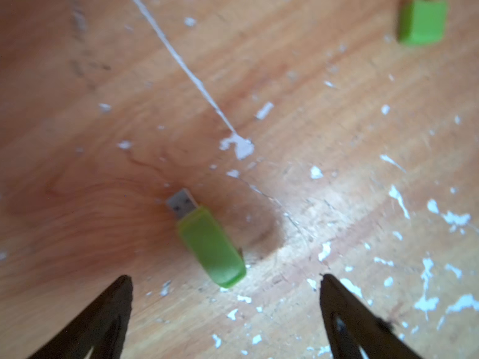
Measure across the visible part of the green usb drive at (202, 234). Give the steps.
Real span: about 5.1 cm
Edge pixels: (173, 195), (238, 282)
Span in pixels = sqrt((238 - 173)^2 + (282 - 195)^2) = 109 px
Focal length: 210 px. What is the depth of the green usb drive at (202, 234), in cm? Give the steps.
Depth = focal length * real span / span in pixels = 210 * 5.1 / 109 = 9.8 cm
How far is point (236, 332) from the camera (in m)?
0.121
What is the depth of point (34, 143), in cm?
9.3
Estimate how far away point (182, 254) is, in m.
0.109
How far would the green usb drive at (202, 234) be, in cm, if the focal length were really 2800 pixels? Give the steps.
Depth = focal length * real span / span in pixels = 2800 * 5.1 / 109 = 131.0 cm
